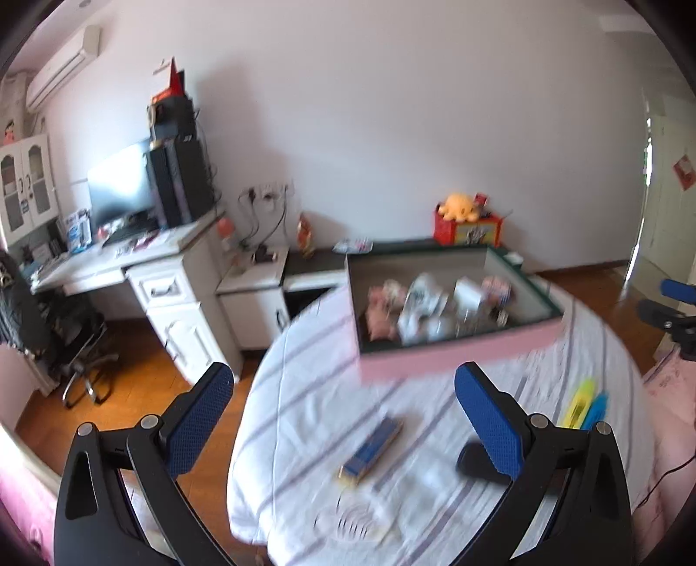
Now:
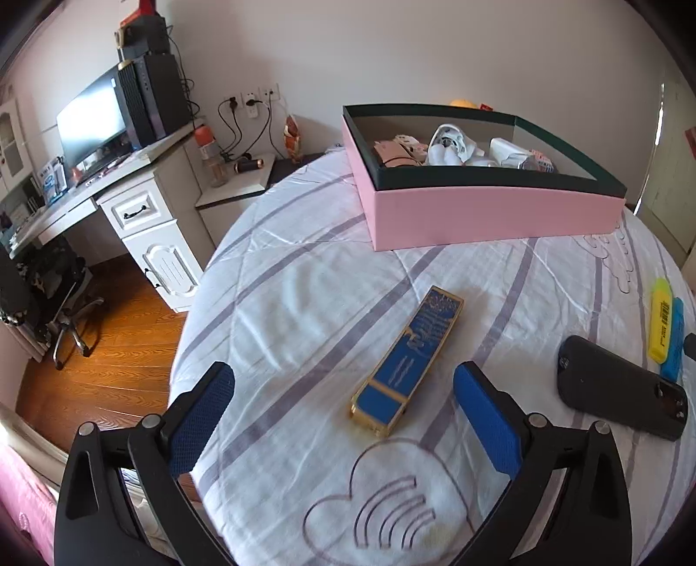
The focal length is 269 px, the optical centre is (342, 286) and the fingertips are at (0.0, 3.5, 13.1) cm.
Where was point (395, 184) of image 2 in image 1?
[373, 349]
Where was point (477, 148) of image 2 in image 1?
[442, 294]
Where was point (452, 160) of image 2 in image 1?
[413, 327]
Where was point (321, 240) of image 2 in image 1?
[328, 376]
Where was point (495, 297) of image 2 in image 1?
[428, 416]
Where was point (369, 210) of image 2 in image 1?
[357, 360]
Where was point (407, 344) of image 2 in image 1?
[371, 441]
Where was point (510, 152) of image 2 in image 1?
[468, 297]
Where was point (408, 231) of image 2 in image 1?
[381, 373]
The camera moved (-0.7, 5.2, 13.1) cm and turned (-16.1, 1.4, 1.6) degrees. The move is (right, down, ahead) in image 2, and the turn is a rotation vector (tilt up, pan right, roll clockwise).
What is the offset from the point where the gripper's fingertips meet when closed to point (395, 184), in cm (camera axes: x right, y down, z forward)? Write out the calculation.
In image 1: (373, 349)
Lens distortion: too large to triangulate
Depth by eye ≈ 14.8 cm
Right of the camera ≈ 3.1 cm
Down from the camera ≈ -6.0 cm
Offset = (right, down, depth) − fingertips = (3.1, -6.0, 14.8) − (0.0, 3.5, 13.1) = (3.1, -9.5, 1.7) cm
Would closing now pinch that exact spot? no
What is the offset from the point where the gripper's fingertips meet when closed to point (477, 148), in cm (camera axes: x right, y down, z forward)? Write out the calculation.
In image 1: (442, 294)
Lens distortion: too large to triangulate
Depth by eye ≈ 22.4 cm
Right of the camera ≈ 13.9 cm
Down from the camera ≈ -14.3 cm
Offset = (right, down, depth) − fingertips = (13.9, -14.3, 22.4) − (0.0, 3.5, 13.1) = (13.9, -17.8, 9.3) cm
Would closing now pinch that exact spot? no
